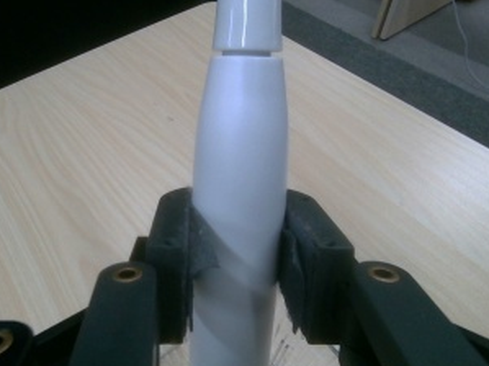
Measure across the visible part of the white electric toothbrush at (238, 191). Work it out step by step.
Physical span ~ 2.3 cm
Edges: (193, 191), (285, 193)
Span in the image = sqrt((285 - 193)**2 + (193 - 191)**2) = 92 px
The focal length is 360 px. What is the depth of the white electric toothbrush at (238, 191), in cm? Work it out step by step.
Distance from the camera = focal length * physical span / span in the image = 360 * 2.3 / 92 = 9.0 cm
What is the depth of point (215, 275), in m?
0.090
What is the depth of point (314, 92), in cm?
39.0
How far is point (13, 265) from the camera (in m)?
0.288
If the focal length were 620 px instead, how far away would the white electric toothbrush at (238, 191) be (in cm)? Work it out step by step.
Distance from the camera = focal length * physical span / span in the image = 620 * 2.3 / 92 = 15.5 cm
